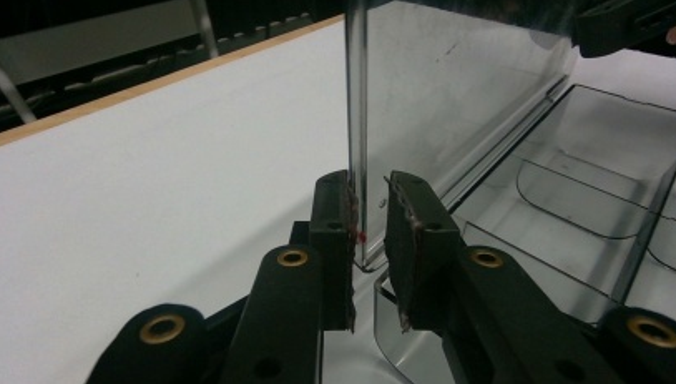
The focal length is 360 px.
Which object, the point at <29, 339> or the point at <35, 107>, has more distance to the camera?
My answer is the point at <35, 107>.
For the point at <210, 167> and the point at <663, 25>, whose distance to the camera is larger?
That's the point at <210, 167>.
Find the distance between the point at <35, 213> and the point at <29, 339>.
0.087 metres or so.
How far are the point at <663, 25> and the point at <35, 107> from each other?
Roughly 2.088 metres.
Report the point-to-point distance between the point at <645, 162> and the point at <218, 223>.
They're about 0.237 metres apart.
